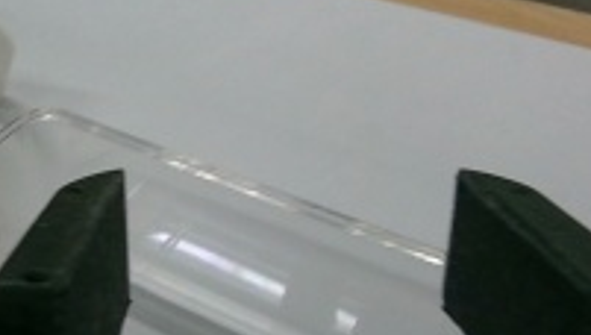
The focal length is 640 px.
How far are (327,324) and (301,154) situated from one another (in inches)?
3.96

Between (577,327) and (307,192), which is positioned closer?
(577,327)

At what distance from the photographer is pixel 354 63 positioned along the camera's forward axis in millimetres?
387

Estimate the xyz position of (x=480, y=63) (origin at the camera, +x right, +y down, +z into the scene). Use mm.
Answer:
(109, -62, 394)

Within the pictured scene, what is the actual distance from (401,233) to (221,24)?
0.659ft

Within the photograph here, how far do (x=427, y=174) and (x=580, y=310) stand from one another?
0.807ft

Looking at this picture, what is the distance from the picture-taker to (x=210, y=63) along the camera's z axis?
37.9 cm

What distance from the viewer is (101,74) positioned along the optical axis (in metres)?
0.36

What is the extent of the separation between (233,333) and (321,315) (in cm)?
3.5

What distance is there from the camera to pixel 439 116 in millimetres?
351

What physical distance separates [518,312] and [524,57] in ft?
1.14

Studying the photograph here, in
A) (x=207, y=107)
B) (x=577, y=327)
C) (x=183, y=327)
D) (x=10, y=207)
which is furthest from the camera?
(x=207, y=107)

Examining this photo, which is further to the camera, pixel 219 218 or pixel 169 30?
pixel 169 30

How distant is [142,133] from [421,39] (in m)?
0.19

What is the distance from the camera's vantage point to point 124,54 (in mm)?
382

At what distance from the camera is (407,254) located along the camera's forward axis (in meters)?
0.28

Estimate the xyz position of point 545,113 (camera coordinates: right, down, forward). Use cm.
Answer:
(13.4, -2.9, 35.9)

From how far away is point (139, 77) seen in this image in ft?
1.19

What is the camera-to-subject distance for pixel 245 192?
0.30m

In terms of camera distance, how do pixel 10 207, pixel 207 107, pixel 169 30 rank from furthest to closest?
pixel 169 30 → pixel 207 107 → pixel 10 207

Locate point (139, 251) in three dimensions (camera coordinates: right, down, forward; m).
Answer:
(-0.066, 0.036, 0.265)

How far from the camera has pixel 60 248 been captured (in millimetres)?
75

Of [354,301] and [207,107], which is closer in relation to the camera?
[354,301]
